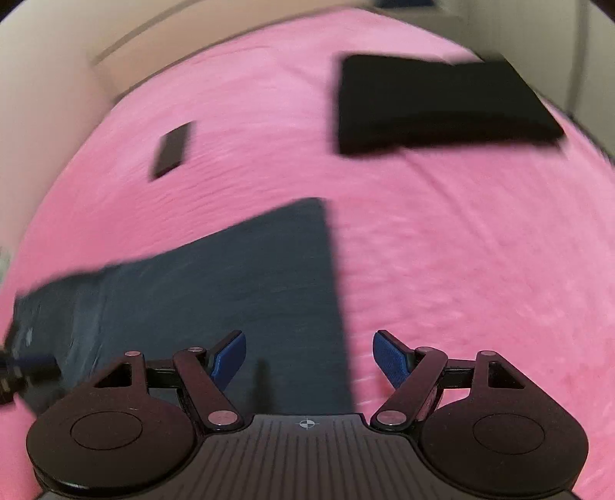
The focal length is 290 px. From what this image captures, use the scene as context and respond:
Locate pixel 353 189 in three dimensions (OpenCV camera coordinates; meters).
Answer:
(0.044, -0.075, 0.280)

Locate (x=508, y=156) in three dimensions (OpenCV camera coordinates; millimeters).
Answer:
(230, -125, 258)

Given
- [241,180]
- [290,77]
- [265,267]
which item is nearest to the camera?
[265,267]

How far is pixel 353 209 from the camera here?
0.268 meters

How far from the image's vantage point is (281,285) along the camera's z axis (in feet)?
0.797

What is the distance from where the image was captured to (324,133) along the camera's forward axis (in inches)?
13.59

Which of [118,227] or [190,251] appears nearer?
[190,251]

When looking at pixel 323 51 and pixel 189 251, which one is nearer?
pixel 189 251

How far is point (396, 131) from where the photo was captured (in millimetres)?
288

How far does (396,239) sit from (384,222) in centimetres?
2.0

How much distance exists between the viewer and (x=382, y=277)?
0.224 m

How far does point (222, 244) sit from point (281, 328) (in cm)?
11.6

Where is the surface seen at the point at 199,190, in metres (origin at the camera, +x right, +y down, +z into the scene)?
(-0.145, -0.096, 0.348)

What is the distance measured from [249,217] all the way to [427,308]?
0.196 m

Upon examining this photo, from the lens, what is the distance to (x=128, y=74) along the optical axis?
42.59 inches

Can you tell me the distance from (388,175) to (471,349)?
0.187 m

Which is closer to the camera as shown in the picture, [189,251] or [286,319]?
[286,319]

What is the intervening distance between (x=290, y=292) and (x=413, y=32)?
0.799m

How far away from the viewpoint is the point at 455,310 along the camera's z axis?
0.635 ft

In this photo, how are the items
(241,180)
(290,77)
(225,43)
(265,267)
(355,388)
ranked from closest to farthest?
(355,388), (265,267), (241,180), (290,77), (225,43)

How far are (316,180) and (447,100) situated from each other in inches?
8.25

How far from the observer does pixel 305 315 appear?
0.224 m

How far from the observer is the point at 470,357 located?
17.2 cm
